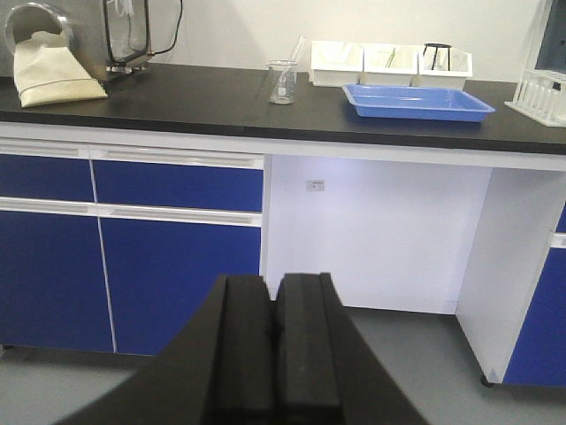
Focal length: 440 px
Which of pixel (397, 244) or pixel (424, 150) is the shorter distance from the camera?
pixel (424, 150)
For this image, is the camera closer to pixel (138, 76) or not, when compared with pixel (265, 219)? Return a boolean.
False
What's the spatial distance between pixel (526, 358) and pixel (138, 76), in cm? Digits only.
133.3
Pixel (424, 150) is how far from pixel (265, 219), in cm? Digits only.
42.0
Please compute the straight-line distance between pixel (430, 405) and pixel (397, 244). Report lengths in cm. Digits only.
46.4
